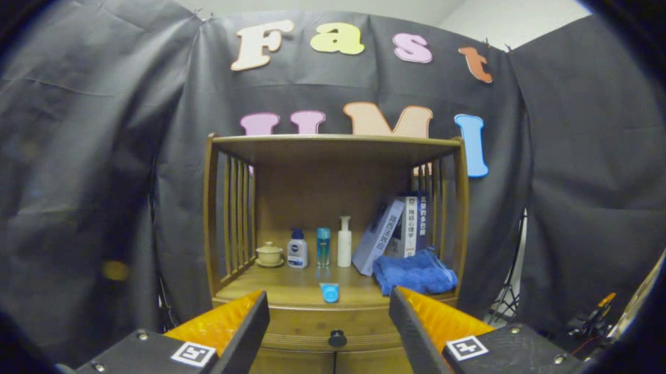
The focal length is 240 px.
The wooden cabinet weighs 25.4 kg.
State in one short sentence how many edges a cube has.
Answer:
A cube has 12 edges.
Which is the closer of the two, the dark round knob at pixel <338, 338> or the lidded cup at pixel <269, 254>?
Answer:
The dark round knob.
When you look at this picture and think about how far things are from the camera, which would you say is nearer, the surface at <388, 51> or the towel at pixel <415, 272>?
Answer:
The towel at pixel <415, 272>.
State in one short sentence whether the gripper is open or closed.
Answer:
The gripper is open.
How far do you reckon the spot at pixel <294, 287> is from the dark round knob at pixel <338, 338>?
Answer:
About 0.187 metres.
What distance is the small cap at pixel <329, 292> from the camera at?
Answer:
About 0.444 metres.
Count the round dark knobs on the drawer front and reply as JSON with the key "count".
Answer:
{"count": 1}
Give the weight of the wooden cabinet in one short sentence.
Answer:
The wooden cabinet weighs 25.4 kg.
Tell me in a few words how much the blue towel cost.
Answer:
Can't tell from the photo.
